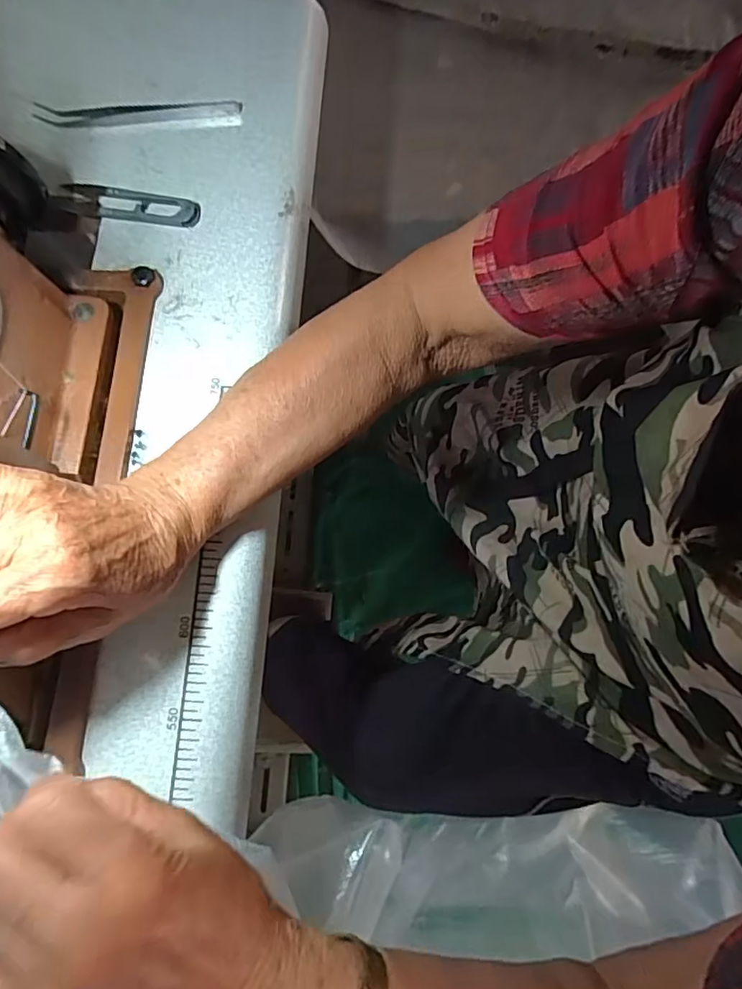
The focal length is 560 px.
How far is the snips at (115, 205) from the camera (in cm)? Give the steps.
Opposite edges: (49, 196), (200, 215)
True size parallel to the image plane: about 10.7 cm
Size in the image = sqrt((200 - 49)^2 + (215 - 196)^2) = 152 px
Depth = focal length * true size / size in the image = 560 * 10.7 / 152 = 39.4 cm
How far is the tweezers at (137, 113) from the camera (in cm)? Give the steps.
Opposite edges: (33, 117), (242, 114)
True size parallel to the image plane: about 15.3 cm
Size in the image = sqrt((242 - 33)^2 + (117 - 114)^2) = 209 px
Depth = focal length * true size / size in the image = 560 * 15.3 / 209 = 41.0 cm
